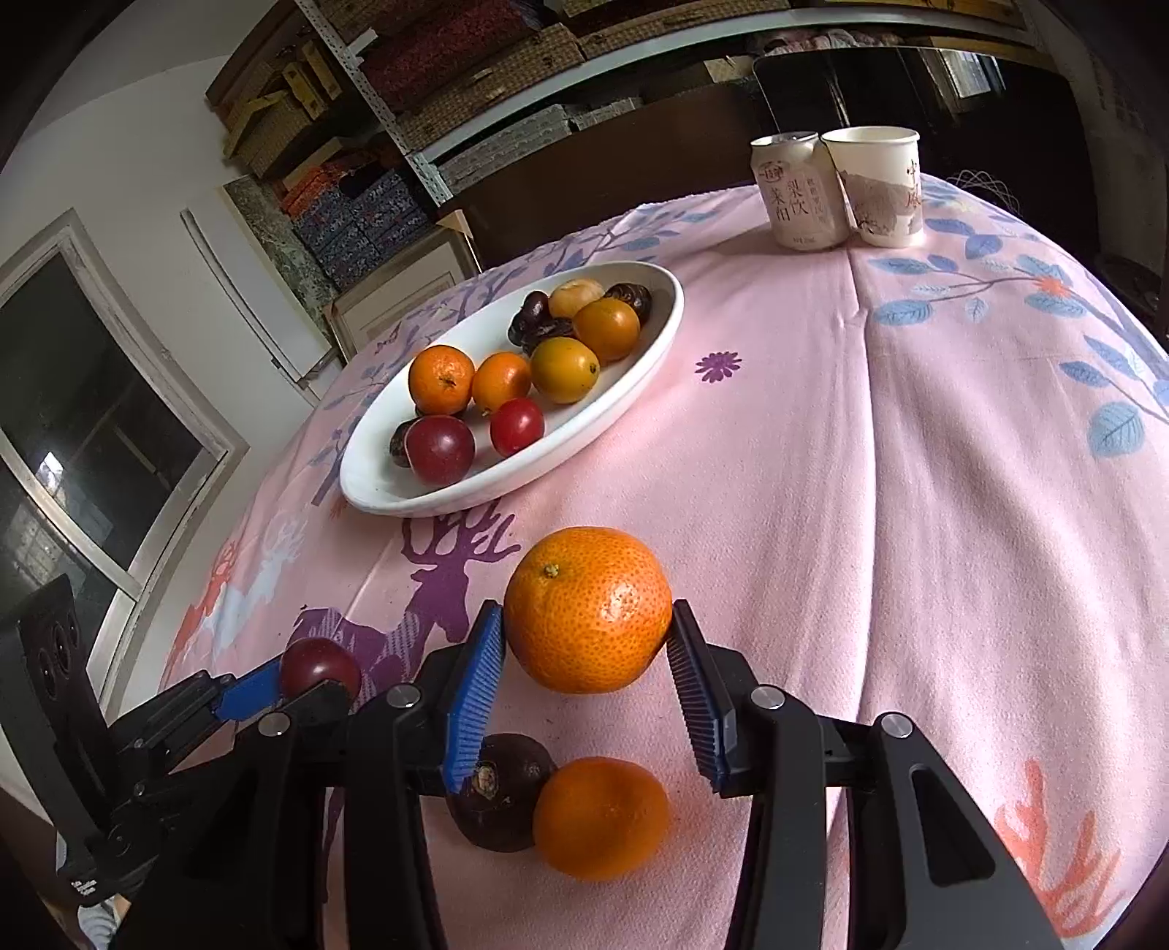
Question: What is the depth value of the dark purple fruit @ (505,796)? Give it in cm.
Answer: 11.1

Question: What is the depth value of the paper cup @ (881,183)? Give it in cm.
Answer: 19.0

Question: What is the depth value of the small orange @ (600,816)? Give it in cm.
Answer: 8.9

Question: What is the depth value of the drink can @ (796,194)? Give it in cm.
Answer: 23.8

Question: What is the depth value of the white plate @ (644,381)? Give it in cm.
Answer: 20.3

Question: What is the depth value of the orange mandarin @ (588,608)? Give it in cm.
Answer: 10.3

